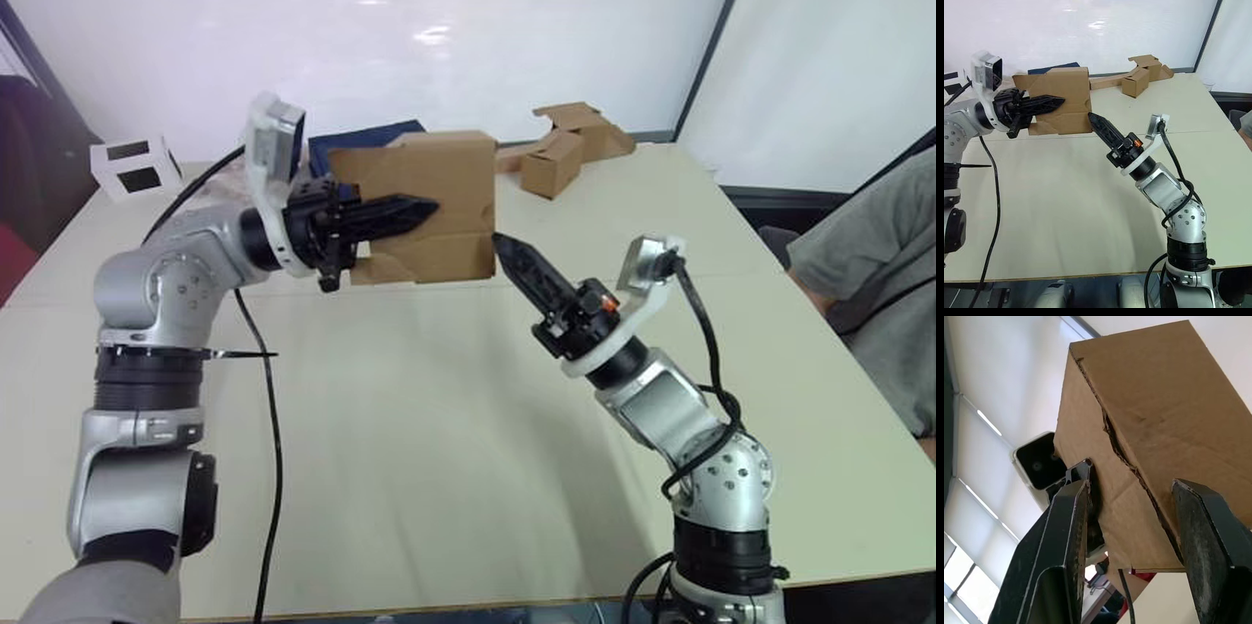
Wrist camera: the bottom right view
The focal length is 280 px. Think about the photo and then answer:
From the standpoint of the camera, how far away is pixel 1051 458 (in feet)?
0.780

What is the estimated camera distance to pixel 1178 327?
0.137 meters

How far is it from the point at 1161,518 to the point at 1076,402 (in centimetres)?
6.6

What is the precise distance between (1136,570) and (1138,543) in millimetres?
22

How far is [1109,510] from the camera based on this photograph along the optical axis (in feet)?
0.472

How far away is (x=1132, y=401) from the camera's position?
0.115m

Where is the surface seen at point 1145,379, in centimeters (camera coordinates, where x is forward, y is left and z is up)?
(12.1, -2.1, 4.0)

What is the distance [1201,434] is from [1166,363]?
0.038 meters

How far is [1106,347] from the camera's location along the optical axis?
121 millimetres

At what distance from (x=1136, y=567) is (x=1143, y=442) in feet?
0.217

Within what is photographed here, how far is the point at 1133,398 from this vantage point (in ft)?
0.380

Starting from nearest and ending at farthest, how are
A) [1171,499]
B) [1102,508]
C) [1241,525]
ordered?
[1241,525]
[1171,499]
[1102,508]

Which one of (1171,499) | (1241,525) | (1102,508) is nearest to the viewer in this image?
(1241,525)

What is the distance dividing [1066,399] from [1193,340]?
70 millimetres

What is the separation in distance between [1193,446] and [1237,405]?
0.037 m

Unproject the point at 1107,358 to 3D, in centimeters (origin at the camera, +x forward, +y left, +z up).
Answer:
(11.9, -0.4, 4.8)

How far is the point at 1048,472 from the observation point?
23.5 centimetres

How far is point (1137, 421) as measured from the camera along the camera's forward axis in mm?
112

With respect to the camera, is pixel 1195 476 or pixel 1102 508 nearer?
pixel 1195 476

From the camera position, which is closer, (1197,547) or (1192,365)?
(1197,547)

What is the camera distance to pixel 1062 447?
0.192m

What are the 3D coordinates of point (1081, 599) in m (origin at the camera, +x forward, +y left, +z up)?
(0.074, 0.005, -0.035)

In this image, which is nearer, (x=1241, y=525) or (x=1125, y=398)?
(x=1241, y=525)
